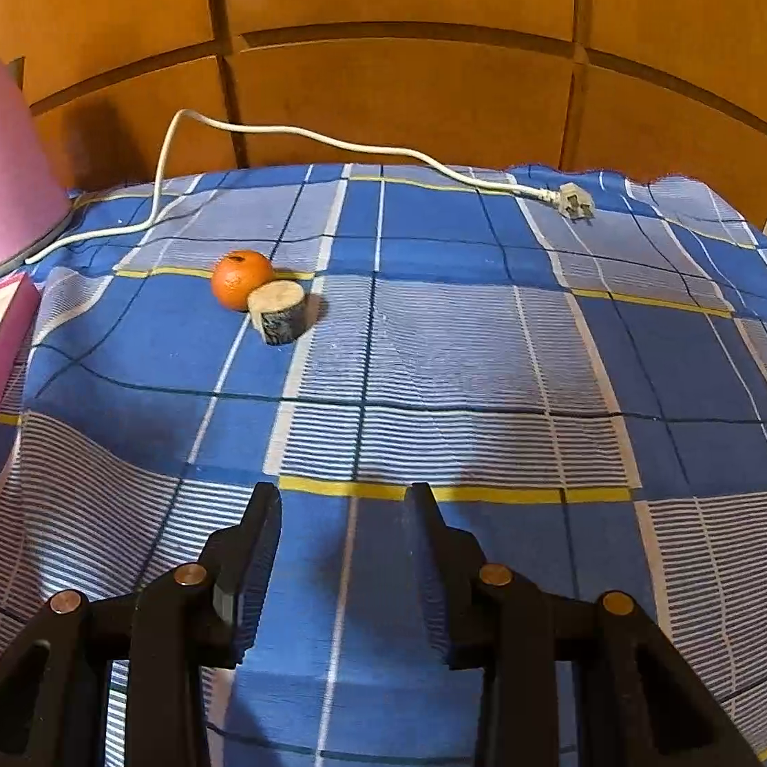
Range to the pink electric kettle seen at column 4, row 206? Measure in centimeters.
29.5 cm

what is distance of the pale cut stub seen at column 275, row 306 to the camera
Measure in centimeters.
22.3 cm

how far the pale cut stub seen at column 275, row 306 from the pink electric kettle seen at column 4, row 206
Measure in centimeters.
33.8 cm

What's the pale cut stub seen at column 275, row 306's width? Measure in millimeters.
30 mm

